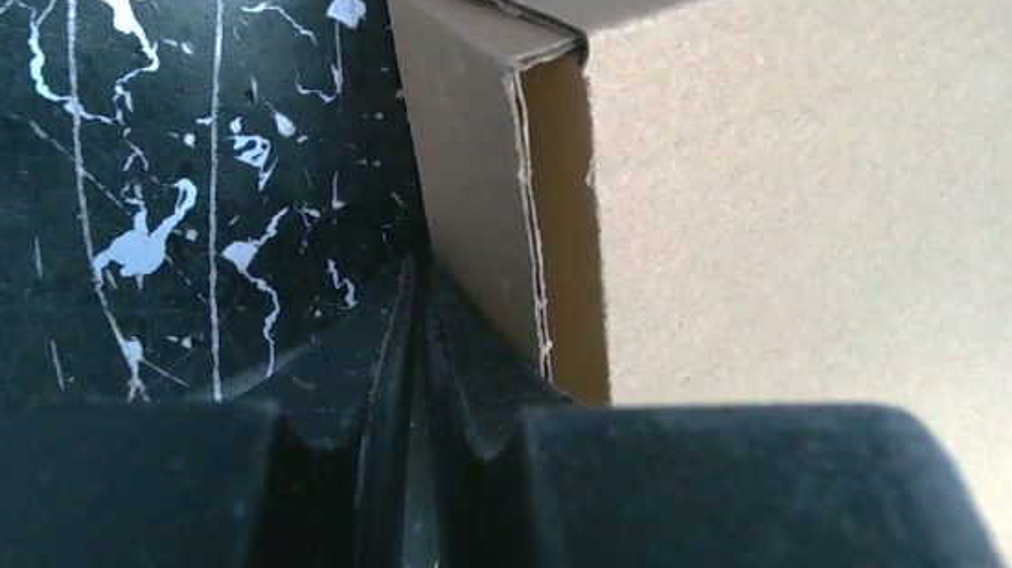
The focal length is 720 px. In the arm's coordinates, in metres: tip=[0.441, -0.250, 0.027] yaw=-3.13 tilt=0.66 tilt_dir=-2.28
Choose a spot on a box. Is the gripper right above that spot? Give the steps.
Box: pixel (720, 111)
Where the gripper would land: (407, 271)
Offset right in the picture ≈ 0.024 m
Offset up in the picture ≈ 0.047 m
Picture right, in the arm's axes = (cos(yaw), sin(yaw)) = (cos(-3.13), sin(-3.13)) = (-1.000, -0.012)
Picture up, in the arm's axes = (-sin(yaw), cos(yaw)) = (0.012, -1.000)
Move = offset right × picture right + offset up × picture up = 0.024 × (-1.000, -0.012) + 0.047 × (0.012, -1.000) = (-0.023, -0.047) m
Goal = tip + move = (0.441, -0.250) + (-0.023, -0.047) = (0.418, -0.297) m
Distance to move = √((-0.023)² + (-0.047)²) = 0.052 m
Lined up (within 0.02 m)? 0.052 ≥ 0.02, so no
